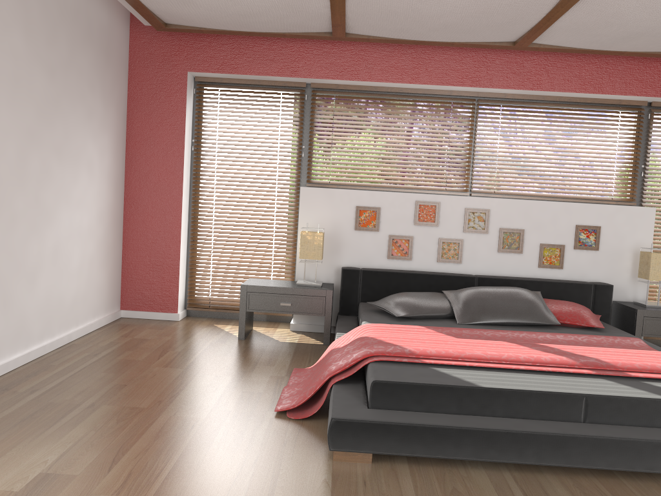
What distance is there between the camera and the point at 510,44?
4398 mm

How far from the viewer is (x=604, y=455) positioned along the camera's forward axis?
231 cm

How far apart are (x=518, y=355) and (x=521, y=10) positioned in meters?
2.17

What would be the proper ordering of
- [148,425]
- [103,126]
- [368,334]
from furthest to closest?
1. [103,126]
2. [368,334]
3. [148,425]

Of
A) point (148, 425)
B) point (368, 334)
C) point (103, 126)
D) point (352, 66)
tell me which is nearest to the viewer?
point (148, 425)

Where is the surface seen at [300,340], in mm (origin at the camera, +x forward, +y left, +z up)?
(4472, 234, -719)

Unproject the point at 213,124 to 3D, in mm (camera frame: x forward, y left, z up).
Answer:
(5033, 1030, 1081)

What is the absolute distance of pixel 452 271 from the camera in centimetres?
473

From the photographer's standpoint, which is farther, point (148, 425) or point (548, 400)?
point (148, 425)

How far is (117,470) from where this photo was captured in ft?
7.13

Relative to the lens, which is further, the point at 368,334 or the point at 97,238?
the point at 97,238

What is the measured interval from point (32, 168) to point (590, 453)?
130 inches

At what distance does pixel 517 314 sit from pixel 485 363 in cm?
124

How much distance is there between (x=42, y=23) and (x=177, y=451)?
266 centimetres

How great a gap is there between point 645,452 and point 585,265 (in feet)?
8.60

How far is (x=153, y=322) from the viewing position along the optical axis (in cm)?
478

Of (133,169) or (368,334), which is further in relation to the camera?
(133,169)

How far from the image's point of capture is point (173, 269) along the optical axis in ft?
16.0

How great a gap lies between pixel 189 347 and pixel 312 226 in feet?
4.60

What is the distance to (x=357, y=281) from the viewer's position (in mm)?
4565

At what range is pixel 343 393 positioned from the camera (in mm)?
2653

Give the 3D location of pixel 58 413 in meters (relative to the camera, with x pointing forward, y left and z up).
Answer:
(2.70, 1.28, -0.78)

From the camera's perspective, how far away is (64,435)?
96.8 inches
